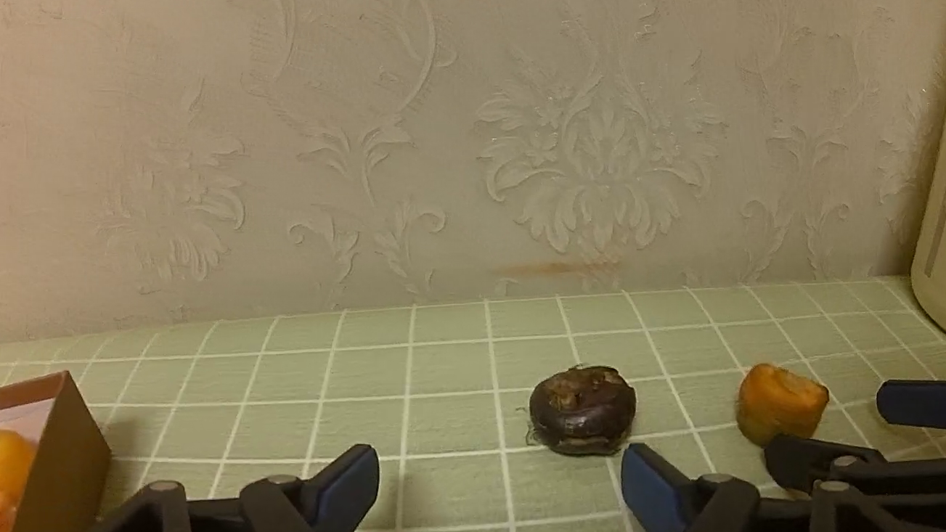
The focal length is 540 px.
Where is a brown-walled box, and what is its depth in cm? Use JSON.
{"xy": [56, 459], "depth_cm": 14.1}
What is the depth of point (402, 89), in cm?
25.2
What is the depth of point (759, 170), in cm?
29.0
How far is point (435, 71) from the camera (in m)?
0.249
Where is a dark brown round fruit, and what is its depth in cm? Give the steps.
Position in the image: (583, 411)
Edge pixels: (529, 411), (636, 411)
Apparent size = 636 - 529 = 107 px
Real size ≈ 4.0 cm
Depth = focal length × real size / apparent size = 540 × 4.0 / 107 = 20.2 cm
